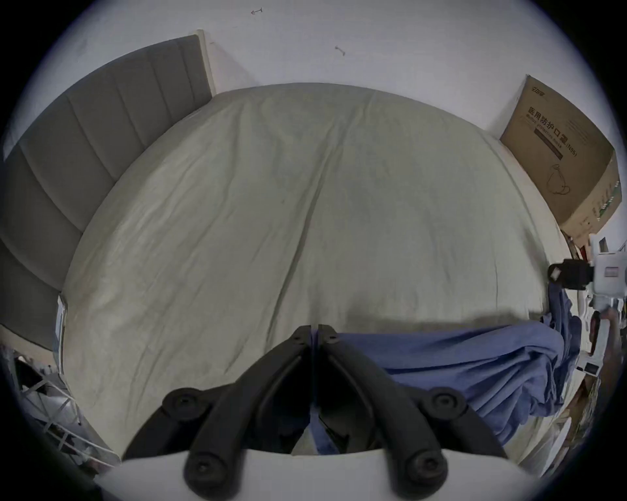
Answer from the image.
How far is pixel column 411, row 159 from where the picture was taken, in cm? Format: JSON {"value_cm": 26.8}
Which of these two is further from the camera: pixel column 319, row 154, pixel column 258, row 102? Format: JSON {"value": "pixel column 258, row 102"}
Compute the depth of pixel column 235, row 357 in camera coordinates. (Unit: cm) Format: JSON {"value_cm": 13.0}
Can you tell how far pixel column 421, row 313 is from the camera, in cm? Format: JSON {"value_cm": 14.8}
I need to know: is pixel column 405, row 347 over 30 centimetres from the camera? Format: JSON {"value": false}
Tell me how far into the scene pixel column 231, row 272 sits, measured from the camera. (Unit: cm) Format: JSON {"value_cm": 16.8}
